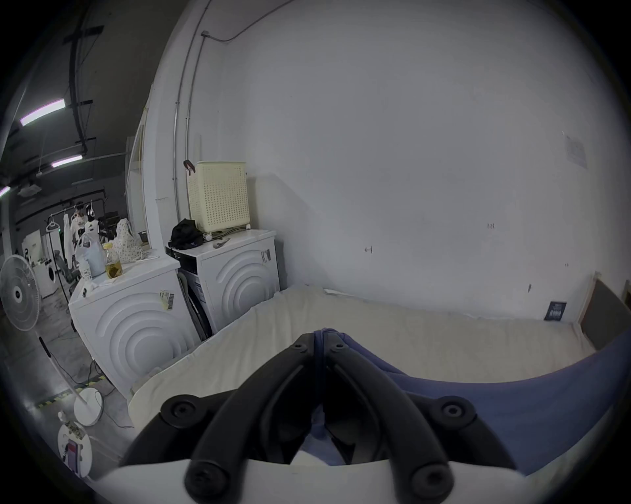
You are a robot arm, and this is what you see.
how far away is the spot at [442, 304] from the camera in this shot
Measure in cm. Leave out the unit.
84.8
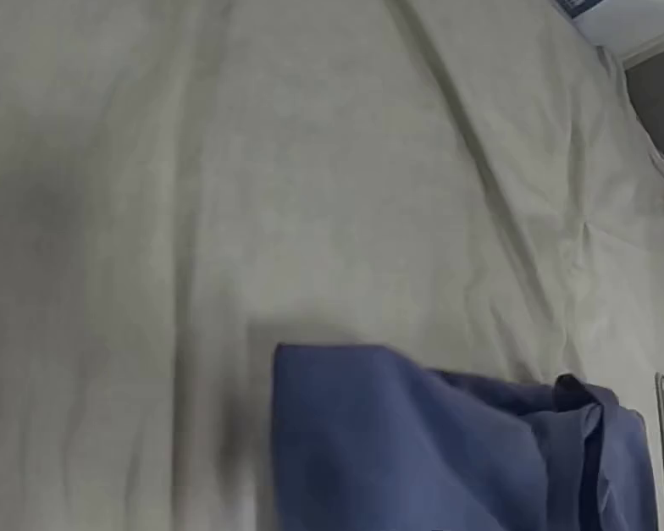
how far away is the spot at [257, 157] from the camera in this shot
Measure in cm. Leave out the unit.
20.8
